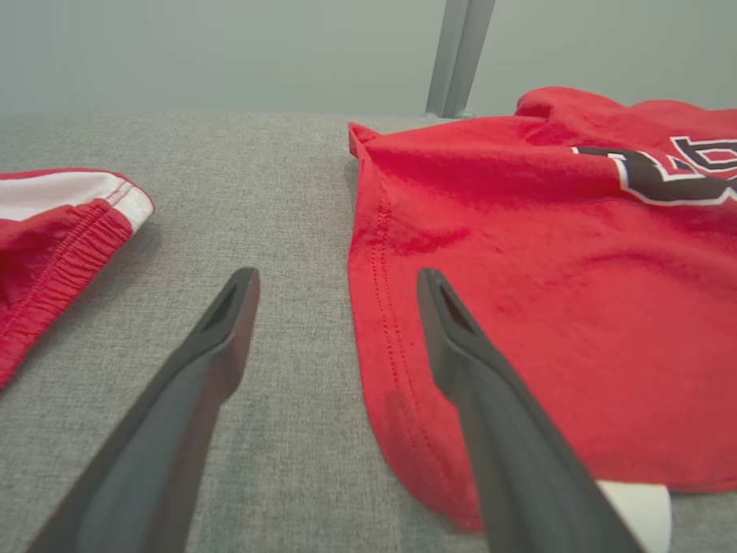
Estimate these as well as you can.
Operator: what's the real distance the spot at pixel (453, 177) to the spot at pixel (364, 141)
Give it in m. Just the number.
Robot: 0.055
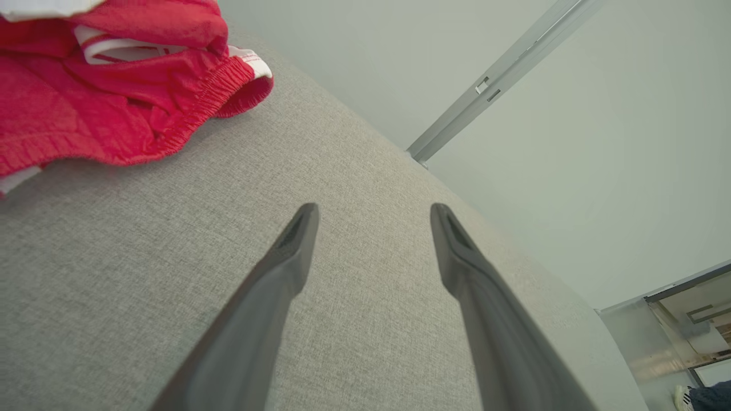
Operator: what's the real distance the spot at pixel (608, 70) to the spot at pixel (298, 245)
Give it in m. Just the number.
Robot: 0.793
